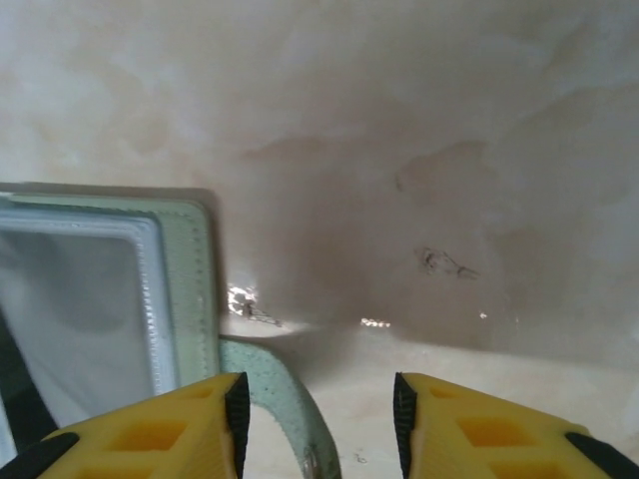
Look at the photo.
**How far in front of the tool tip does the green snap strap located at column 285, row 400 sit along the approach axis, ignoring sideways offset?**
1.3 cm

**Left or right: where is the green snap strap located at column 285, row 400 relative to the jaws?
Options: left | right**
left

